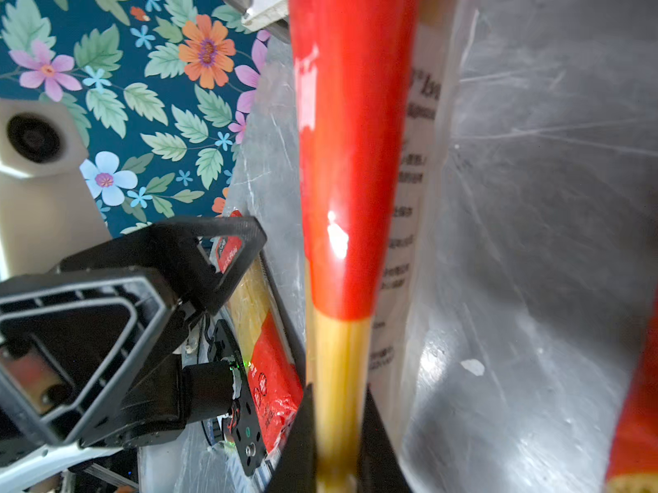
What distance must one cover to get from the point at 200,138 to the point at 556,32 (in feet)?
1.788

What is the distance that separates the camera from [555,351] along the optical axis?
14.1cm

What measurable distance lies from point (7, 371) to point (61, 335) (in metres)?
0.016

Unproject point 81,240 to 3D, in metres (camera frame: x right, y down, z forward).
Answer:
(-0.131, -0.003, 0.150)

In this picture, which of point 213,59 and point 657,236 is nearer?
point 657,236

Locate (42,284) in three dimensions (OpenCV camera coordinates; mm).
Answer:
(-98, 12, 98)

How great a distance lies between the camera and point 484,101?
0.594 ft

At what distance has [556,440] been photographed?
137mm

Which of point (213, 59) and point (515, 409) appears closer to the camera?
point (515, 409)

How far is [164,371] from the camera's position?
314mm

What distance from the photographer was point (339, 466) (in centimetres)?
6.5

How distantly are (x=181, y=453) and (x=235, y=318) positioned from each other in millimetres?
328

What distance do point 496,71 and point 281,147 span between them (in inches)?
10.70

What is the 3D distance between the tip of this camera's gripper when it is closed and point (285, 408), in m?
0.193

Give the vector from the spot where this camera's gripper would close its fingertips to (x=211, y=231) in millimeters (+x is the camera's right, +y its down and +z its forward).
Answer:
(-67, -56, 62)

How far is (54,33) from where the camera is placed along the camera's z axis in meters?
0.387

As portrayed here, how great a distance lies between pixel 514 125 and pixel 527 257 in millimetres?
77

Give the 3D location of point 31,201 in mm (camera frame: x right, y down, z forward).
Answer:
(-142, -20, 135)

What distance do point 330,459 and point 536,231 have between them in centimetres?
15.5

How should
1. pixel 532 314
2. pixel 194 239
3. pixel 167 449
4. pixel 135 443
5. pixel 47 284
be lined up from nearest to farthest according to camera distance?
pixel 47 284 < pixel 532 314 < pixel 194 239 < pixel 135 443 < pixel 167 449

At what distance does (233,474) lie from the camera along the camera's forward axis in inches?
14.28

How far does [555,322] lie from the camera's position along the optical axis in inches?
5.59

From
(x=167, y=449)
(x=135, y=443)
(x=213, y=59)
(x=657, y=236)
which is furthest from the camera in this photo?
(x=167, y=449)

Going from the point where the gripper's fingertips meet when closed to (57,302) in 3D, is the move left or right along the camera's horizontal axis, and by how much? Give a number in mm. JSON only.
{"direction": "left", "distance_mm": 97}

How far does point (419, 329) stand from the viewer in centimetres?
19.9

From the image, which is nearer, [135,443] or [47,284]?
[47,284]

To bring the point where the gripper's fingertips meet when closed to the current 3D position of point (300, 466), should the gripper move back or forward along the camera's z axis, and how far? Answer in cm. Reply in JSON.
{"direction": "back", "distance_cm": 3.4}
